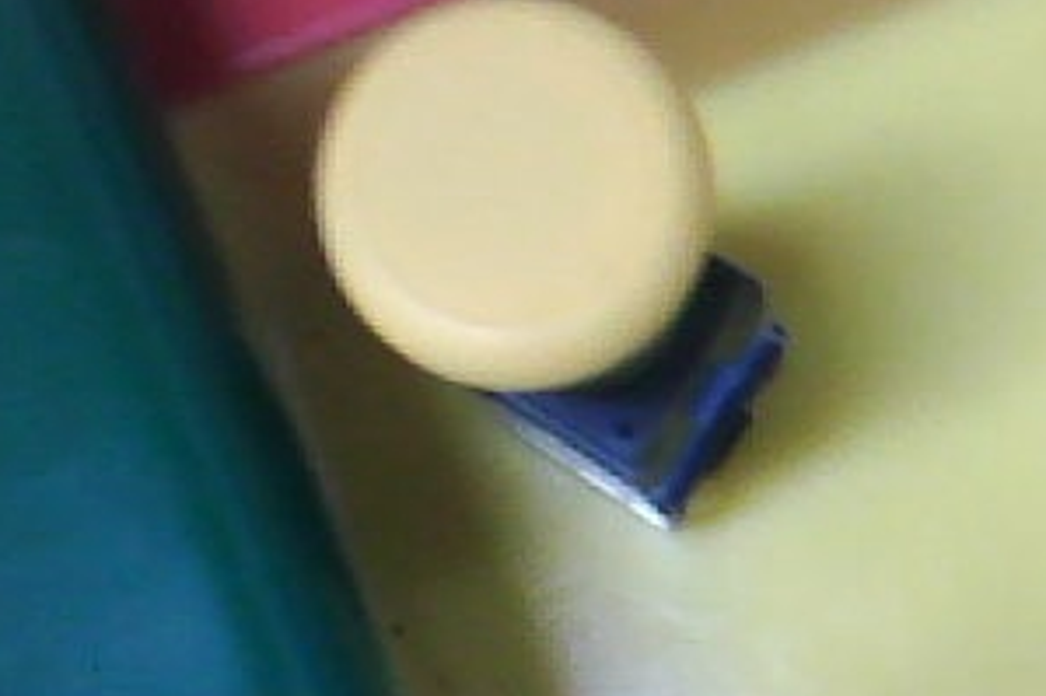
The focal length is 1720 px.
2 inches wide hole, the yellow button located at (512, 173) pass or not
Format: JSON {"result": true}
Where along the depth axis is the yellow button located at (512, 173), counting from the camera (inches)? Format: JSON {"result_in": 6.6}
